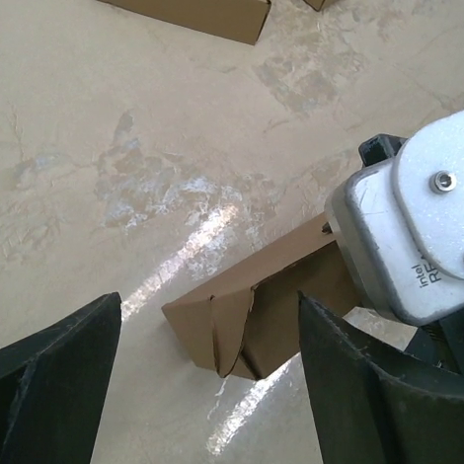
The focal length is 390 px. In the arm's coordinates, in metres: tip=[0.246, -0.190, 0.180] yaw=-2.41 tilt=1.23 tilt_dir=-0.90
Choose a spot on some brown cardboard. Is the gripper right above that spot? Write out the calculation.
Brown cardboard: pixel (235, 323)
Going straight down, the gripper lands at: (179, 344)
Error right in the picture ≈ 0.019 m
Error up in the picture ≈ 0.000 m
Picture right, in the arm's axes = (cos(yaw), sin(yaw)) = (cos(-2.41), sin(-2.41)) = (-0.744, -0.668)
Picture up, in the arm's axes = (-sin(yaw), cos(yaw)) = (0.668, -0.744)
Move = error right × picture right + error up × picture up = 0.019 × (-0.744, -0.668) + 0.000 × (0.668, -0.744) = (-0.014, -0.013) m
Target = tip + move = (0.246, -0.190) + (-0.014, -0.013) = (0.232, -0.203) m
Distance to move = √((-0.014)² + (-0.013)²) = 0.019 m
Lined up (within 0.02 m)? 0.019 < 0.02, so yes
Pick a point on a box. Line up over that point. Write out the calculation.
Box: pixel (237, 20)
Going straight down, the gripper lands at: (179, 344)
Error right in the picture ≈ 0.044 m
Error up in the picture ≈ 0.333 m
Picture right, in the arm's axes = (cos(yaw), sin(yaw)) = (cos(-2.41), sin(-2.41)) = (-0.744, -0.668)
Picture up, in the arm's axes = (-sin(yaw), cos(yaw)) = (0.668, -0.744)
Move = error right × picture right + error up × picture up = 0.044 × (-0.744, -0.668) + 0.333 × (0.668, -0.744) = (0.190, -0.277) m
Target = tip + move = (0.246, -0.190) + (0.190, -0.277) = (0.436, -0.467) m
Distance to move = √(0.190² + (-0.277)²) = 0.336 m
Lined up already (within 0.02 m)? 0.336 ≥ 0.02, so no
